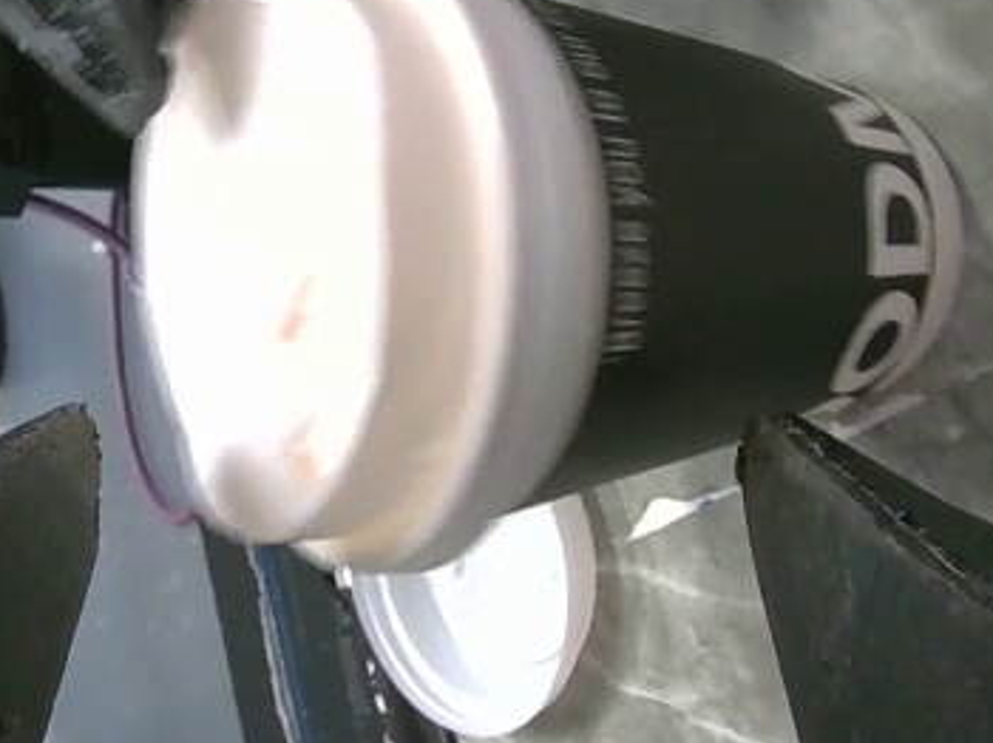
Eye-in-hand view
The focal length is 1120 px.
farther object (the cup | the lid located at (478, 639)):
The lid
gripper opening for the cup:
106 millimeters
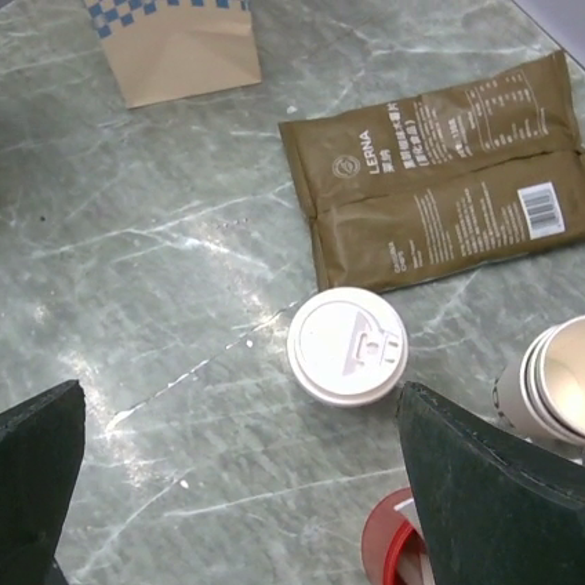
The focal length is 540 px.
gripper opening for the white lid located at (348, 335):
85 millimeters
